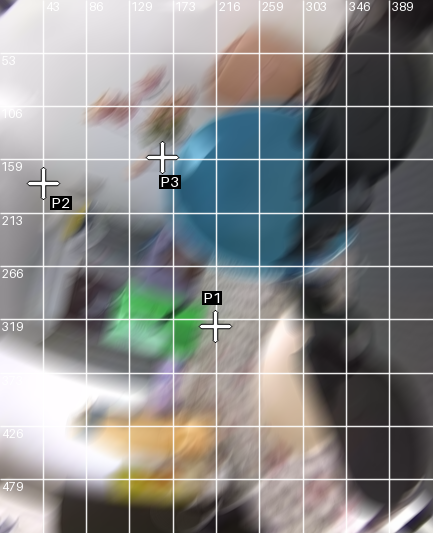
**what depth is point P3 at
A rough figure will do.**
Approx. 1423 millimetres.

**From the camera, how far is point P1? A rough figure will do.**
Approx. 629 millimetres.

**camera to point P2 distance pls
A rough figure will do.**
Approx. 2237 millimetres.

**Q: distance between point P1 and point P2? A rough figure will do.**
Approx. 2866 millimetres.

